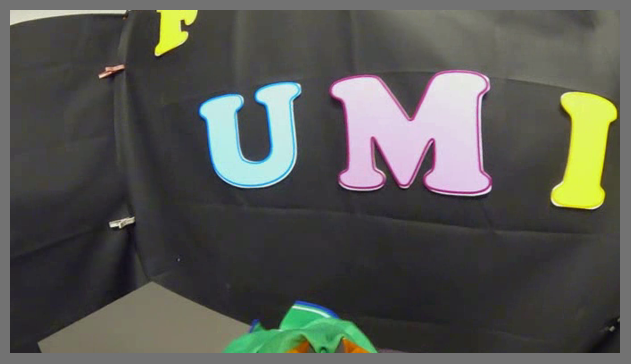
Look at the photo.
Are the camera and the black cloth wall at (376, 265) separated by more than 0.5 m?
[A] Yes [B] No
[A] Yes
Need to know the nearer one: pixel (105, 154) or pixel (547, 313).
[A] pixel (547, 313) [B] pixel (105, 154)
[A] pixel (547, 313)
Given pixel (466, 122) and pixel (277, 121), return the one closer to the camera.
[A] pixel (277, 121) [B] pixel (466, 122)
[B] pixel (466, 122)
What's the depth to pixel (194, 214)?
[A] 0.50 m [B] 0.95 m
[B] 0.95 m
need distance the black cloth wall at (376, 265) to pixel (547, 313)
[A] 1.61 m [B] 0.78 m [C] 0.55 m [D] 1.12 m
[C] 0.55 m
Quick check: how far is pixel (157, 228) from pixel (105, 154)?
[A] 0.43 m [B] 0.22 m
[A] 0.43 m
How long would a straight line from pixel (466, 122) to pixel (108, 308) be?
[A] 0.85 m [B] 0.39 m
[A] 0.85 m
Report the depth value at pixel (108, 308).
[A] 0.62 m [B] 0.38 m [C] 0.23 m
[B] 0.38 m
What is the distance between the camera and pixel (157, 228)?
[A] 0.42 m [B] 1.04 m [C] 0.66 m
[B] 1.04 m
